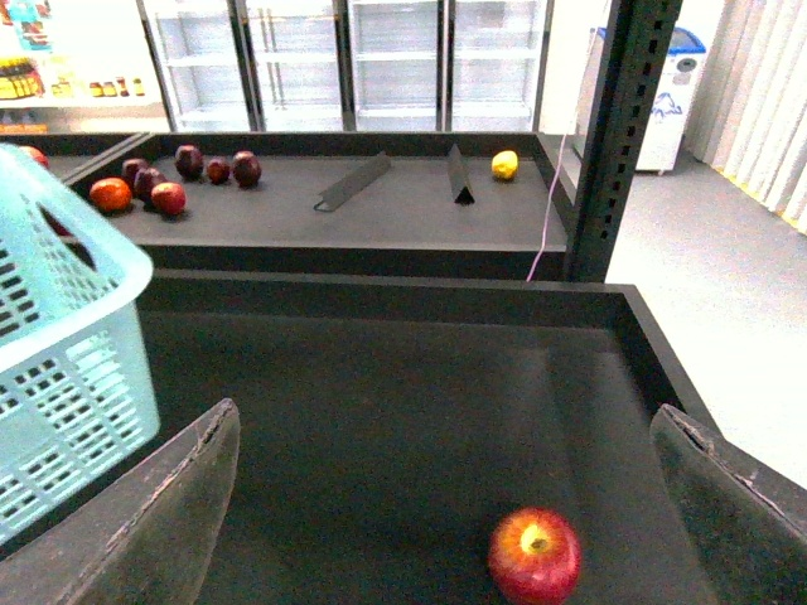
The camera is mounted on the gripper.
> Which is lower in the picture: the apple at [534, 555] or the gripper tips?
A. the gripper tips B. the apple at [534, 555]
B
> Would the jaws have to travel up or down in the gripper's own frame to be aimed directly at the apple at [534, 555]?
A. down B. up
A
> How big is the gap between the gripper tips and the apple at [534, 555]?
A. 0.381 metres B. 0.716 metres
A
